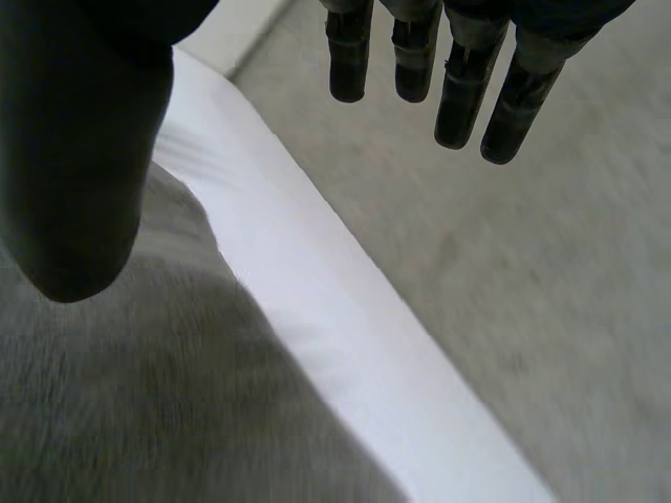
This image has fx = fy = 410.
> what is distance of the spot at pixel x=471, y=310 to the camera
Answer in cm. Just the number.
59.7
> How far does the spot at pixel x=275, y=38 lie from the point of view of this shot? Answer in cm. Just the number.
84.4
> How far does the camera sit from the spot at pixel x=367, y=276? Answer in cm. Just the number.
61.4
> What's the depth of the spot at pixel x=528, y=327 in this frame? Answer in cm. Just the number.
55.6
> What's the camera depth reading for the spot at pixel x=505, y=282? Answer in cm. Just the number.
57.7
> Along the viewing direction, how far away is the spot at pixel x=514, y=387? Answer in cm. Just the number.
55.8
> If I'm looking through this camera, how far away is the spot at pixel x=617, y=450? Answer in cm. Just the number.
49.4
> Please give distance of the spot at pixel x=471, y=310 from the spot at pixel x=528, y=327. Answer in cm. Just the number.
7.9
